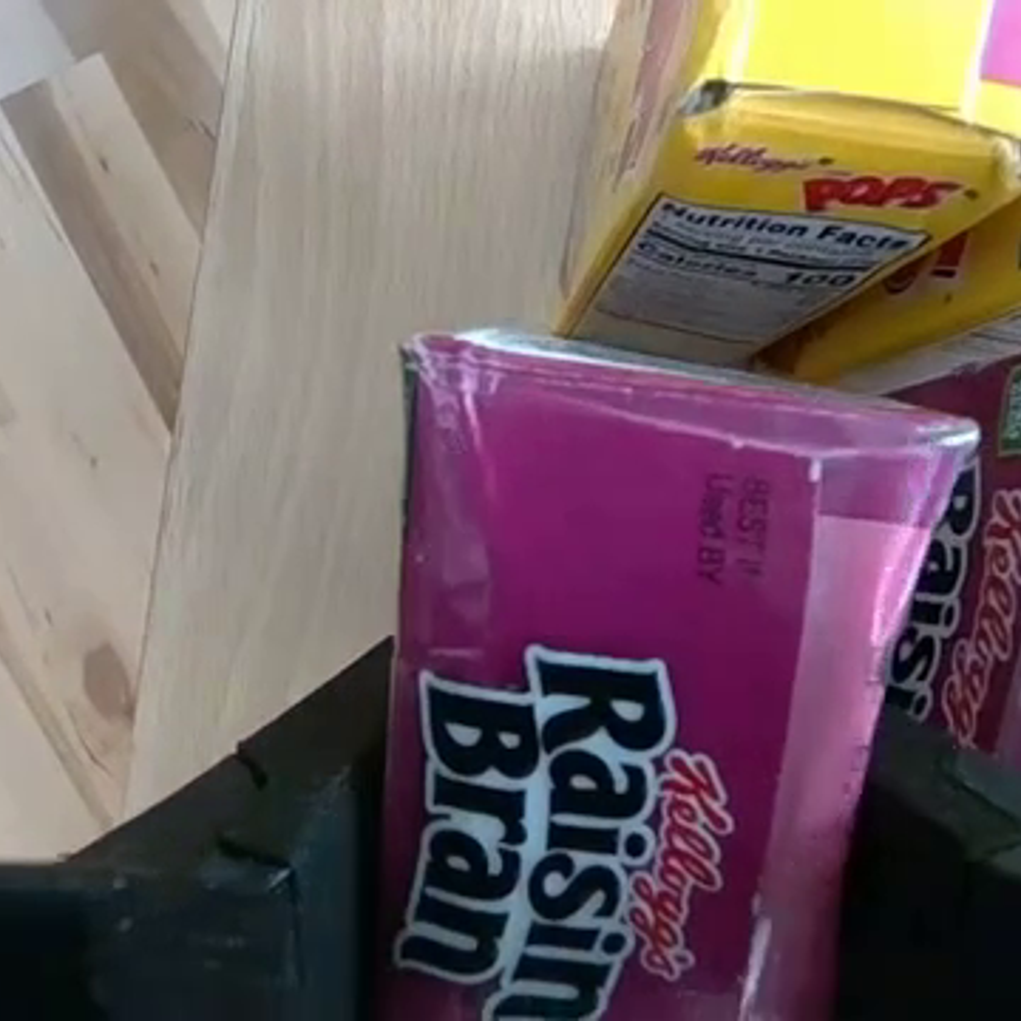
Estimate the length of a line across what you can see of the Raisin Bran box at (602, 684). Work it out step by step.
Real span ≈ 3.6 cm
Edge pixels: (397, 674), (881, 698)
Apparent span = √((881 − 397)² + (698 − 674)²) = 485 px
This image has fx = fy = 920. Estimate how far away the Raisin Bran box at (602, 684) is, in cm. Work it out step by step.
Depth = focal length × real span ÷ apparent span = 920 × 3.6 ÷ 485 = 6.8 cm
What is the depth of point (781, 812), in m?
0.07
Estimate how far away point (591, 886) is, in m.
0.07
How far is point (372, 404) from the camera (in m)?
0.22
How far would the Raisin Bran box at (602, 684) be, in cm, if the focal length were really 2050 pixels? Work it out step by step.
Depth = focal length × real span ÷ apparent span = 2050 × 3.6 ÷ 485 = 15.2 cm
